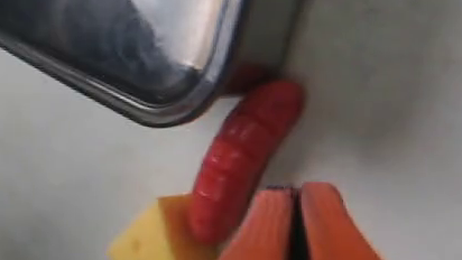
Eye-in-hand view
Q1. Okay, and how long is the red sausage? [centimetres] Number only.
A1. 9.1

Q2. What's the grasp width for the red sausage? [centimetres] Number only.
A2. 2.9

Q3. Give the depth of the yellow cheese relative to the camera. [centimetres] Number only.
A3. 28.5

